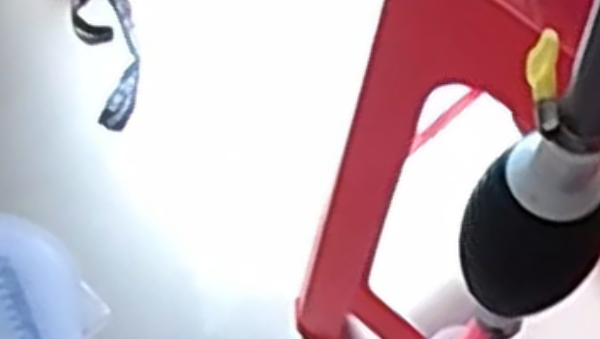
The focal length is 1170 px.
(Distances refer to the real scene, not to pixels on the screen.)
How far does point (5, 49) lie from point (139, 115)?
0.528 feet

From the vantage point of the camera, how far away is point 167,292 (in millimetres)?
1165

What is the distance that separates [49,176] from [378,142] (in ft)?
1.65

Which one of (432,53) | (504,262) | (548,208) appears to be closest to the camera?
(548,208)

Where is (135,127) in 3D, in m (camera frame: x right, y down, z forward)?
(-0.162, -0.041, 1.171)

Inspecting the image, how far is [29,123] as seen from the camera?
1.17m

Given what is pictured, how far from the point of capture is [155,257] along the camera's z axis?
1.17 m

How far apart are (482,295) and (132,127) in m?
0.70

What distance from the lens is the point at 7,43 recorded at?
122.0cm

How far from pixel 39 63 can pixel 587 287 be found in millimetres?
629

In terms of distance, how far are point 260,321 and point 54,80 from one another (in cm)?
31.5

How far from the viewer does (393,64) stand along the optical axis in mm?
691

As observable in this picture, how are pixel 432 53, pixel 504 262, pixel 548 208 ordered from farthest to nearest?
pixel 432 53
pixel 504 262
pixel 548 208

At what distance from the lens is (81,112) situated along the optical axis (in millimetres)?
1167

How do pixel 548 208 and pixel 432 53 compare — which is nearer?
pixel 548 208

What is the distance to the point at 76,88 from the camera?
1174 mm

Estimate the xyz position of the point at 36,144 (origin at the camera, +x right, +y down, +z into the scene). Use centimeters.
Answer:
(-25.7, -2.4, 115.8)

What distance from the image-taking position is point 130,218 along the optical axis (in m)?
1.17

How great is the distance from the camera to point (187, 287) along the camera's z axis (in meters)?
1.17

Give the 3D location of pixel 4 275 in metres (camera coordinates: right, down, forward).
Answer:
(-0.223, 0.080, 0.891)

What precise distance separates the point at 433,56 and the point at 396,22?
31 mm
